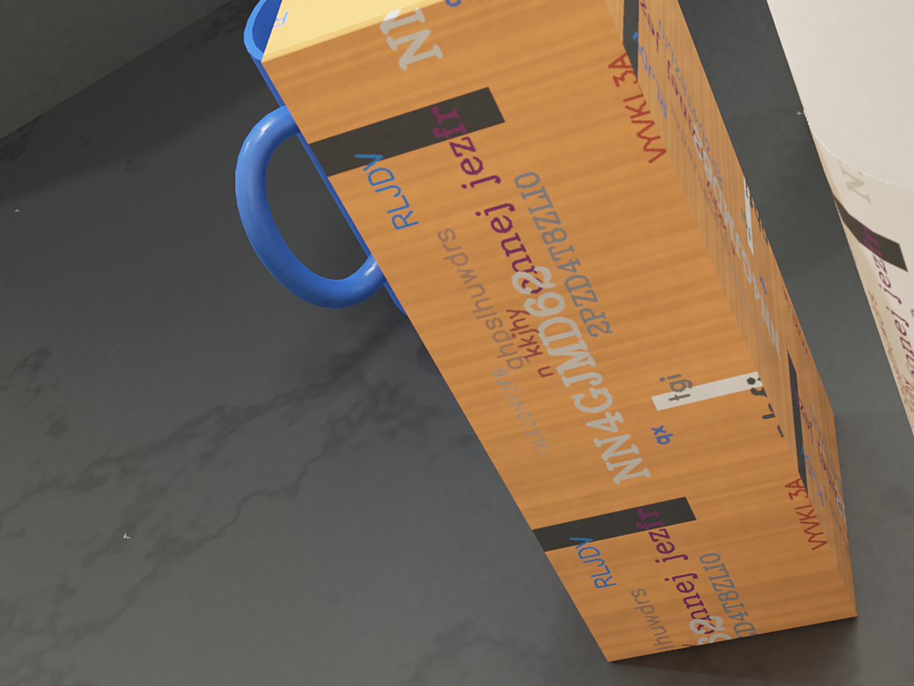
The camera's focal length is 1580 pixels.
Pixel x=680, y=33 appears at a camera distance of 14.3 in.
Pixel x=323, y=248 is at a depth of 24.9 in.
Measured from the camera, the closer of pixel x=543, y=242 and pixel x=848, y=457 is pixel x=543, y=242.
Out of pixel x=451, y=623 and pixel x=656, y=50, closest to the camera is pixel x=656, y=50.
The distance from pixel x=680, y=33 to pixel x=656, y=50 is 1.5 in.
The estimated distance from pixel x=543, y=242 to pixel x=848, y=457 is 6.0 in.
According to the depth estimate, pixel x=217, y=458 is 22.0 in from the camera.
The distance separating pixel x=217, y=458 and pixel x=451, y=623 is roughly 5.5 in.
